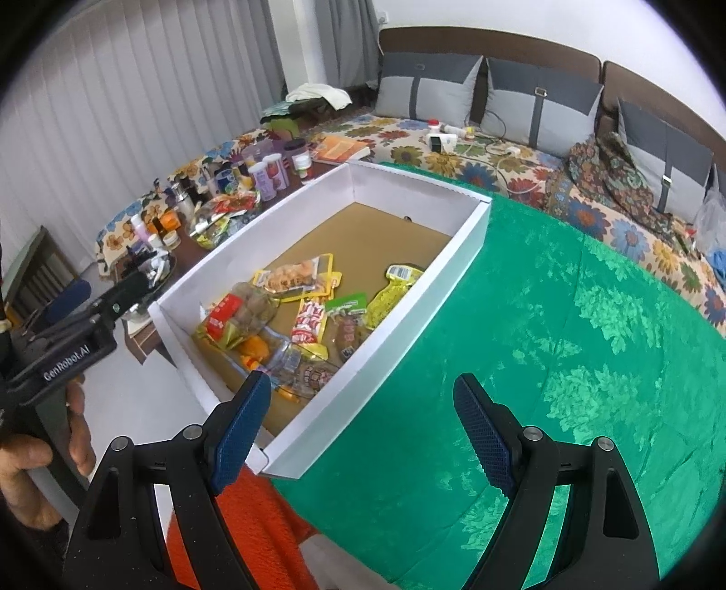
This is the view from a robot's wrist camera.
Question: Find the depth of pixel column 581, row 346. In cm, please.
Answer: 32.6 centimetres

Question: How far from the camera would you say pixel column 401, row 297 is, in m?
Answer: 0.412 metres

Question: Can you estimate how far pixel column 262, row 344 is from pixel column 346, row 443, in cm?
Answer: 18.3 centimetres

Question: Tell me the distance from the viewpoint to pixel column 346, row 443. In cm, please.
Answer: 30.4 centimetres

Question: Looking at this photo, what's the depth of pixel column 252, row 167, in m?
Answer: 0.773 metres

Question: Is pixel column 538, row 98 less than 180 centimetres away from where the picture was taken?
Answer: yes

